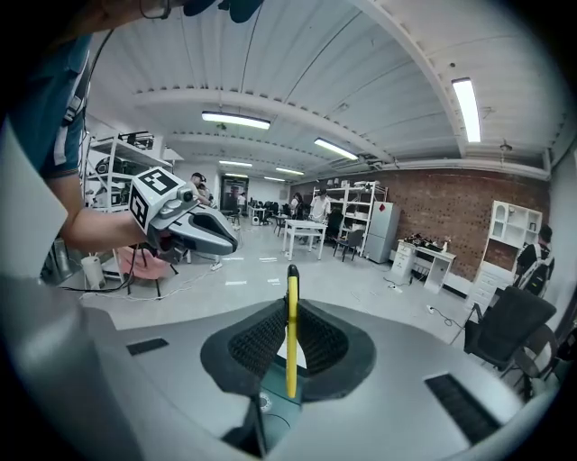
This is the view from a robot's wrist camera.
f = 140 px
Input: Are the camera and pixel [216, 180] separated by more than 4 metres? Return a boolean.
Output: True
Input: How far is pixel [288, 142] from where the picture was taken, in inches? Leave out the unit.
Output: 187.3
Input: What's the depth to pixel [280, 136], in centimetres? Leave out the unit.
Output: 427.2
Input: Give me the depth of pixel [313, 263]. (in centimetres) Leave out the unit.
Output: 370.7
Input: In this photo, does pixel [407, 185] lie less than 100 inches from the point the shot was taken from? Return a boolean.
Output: False
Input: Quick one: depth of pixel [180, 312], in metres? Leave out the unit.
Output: 1.406
